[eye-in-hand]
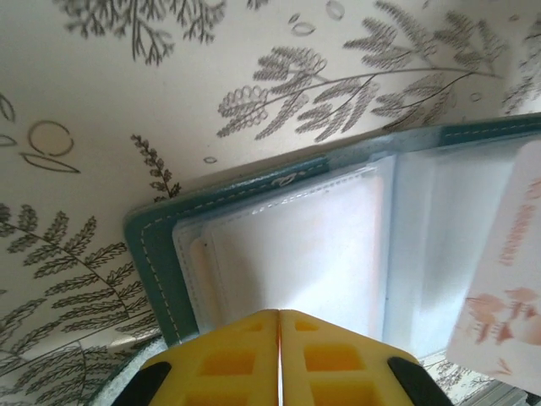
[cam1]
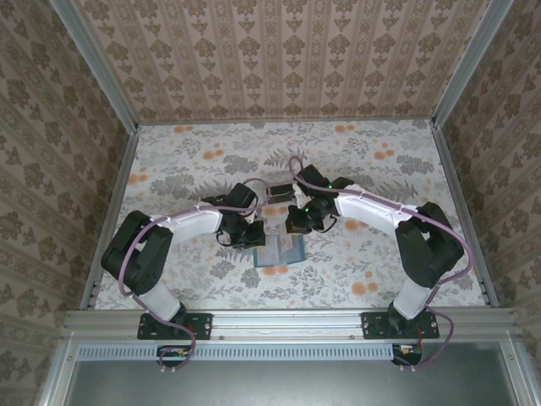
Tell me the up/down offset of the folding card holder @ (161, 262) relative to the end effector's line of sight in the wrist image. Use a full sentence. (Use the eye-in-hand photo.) In the tool frame, the up-or-down offset from the tool line to the folding card holder @ (161, 262) is 0.021 meters up.
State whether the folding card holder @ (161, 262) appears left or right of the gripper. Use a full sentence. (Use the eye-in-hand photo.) To bring the tool in line with the folding card holder @ (161, 262), nudge it left.
